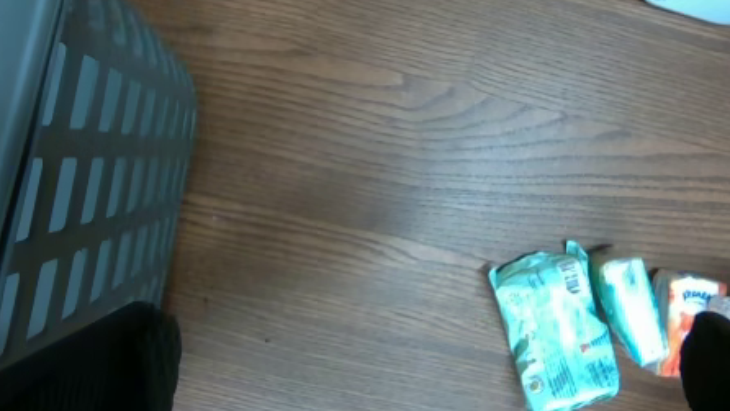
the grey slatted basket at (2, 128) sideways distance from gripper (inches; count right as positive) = -3.8
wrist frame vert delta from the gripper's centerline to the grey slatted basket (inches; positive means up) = 0.9
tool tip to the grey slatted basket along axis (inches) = 1.6
